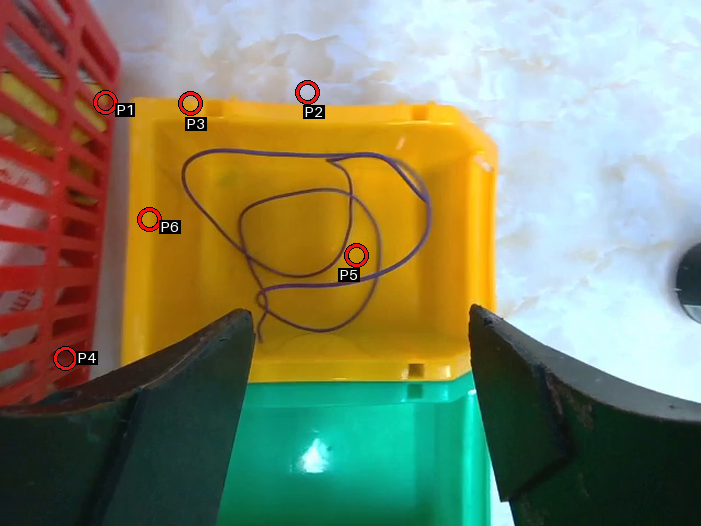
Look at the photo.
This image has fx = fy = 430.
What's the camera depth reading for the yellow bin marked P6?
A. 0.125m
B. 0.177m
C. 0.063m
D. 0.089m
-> B
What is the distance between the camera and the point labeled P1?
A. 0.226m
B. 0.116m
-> A
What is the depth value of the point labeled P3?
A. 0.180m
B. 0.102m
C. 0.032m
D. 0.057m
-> A
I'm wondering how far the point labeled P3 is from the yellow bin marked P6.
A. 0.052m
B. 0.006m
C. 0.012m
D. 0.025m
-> A
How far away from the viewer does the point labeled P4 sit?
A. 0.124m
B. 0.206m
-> B
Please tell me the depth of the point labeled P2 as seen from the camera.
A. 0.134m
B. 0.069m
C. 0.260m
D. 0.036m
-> C
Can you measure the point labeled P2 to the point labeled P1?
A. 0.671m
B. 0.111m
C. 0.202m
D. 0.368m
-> B
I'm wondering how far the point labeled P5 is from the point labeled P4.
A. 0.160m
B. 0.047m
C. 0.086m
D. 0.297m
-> A
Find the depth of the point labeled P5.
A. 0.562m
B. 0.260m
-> B
